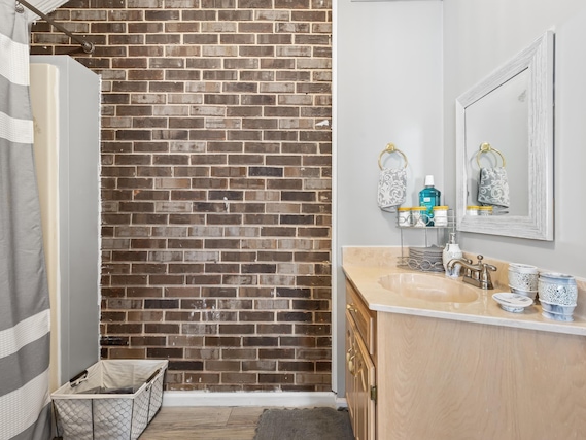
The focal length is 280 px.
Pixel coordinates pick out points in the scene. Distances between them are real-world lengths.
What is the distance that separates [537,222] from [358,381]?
0.92 metres

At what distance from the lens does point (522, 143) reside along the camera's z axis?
1.02 metres

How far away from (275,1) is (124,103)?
44.3 inches

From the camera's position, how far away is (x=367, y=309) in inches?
41.3

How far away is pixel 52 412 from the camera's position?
1492 millimetres

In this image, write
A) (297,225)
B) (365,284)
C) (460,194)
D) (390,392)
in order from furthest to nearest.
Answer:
(297,225)
(460,194)
(365,284)
(390,392)

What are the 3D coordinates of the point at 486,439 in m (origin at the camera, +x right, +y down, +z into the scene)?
(0.58, 0.65, 0.81)

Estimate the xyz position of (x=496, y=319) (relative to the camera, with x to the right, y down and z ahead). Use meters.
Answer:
(0.58, 0.28, 0.77)

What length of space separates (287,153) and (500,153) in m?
1.08

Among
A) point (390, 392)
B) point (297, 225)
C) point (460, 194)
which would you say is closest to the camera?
point (390, 392)

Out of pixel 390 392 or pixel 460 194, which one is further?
pixel 460 194

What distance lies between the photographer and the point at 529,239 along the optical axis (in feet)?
3.28

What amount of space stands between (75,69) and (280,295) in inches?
67.6

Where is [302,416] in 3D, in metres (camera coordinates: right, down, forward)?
(0.06, 1.13, 1.61)

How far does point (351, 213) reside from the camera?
5.53 feet

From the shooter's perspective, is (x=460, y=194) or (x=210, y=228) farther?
(x=210, y=228)

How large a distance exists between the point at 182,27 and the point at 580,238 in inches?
86.4

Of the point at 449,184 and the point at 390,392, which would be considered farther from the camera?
the point at 449,184

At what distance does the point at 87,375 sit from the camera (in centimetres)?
163

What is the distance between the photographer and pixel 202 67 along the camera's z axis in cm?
175

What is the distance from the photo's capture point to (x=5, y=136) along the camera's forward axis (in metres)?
1.27

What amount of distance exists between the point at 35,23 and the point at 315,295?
2428mm

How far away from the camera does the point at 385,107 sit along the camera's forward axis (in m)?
1.66
